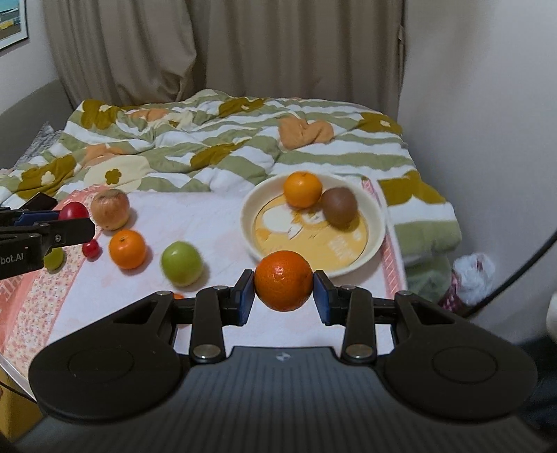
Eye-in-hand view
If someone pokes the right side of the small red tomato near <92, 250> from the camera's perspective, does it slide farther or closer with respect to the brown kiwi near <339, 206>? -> farther
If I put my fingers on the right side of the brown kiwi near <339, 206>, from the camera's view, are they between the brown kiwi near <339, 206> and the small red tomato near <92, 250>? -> no
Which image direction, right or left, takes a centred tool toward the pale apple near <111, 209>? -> left
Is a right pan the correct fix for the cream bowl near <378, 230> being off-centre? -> yes
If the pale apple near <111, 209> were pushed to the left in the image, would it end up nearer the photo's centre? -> no
